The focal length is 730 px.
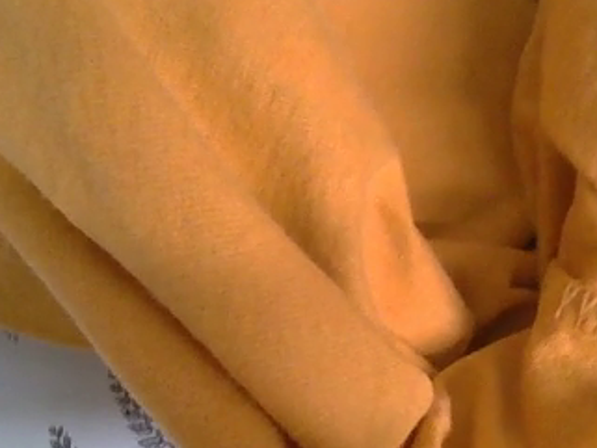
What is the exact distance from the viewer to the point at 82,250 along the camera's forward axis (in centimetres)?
8.4

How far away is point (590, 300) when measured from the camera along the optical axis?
0.396ft

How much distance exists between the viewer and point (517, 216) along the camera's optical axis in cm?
15.6

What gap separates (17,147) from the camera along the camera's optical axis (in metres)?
0.080

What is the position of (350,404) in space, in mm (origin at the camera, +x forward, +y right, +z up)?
(80, 6, -20)

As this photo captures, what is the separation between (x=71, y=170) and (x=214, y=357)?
25 millimetres

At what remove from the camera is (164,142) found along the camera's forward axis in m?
0.079

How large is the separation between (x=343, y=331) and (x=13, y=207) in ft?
0.134

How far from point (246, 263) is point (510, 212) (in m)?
0.093

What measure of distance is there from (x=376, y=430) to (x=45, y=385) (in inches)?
3.76

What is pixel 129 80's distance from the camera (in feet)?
0.259

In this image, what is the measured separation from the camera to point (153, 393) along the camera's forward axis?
3.15 inches

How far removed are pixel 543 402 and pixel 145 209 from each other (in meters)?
0.082

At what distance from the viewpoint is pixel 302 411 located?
78 mm

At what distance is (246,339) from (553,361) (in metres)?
0.068

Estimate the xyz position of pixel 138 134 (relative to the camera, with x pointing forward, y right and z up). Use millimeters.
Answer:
(78, -16, 9)

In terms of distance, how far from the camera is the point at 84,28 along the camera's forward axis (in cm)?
7.9

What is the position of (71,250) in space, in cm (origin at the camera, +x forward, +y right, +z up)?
(8.5, -2.6, -0.3)
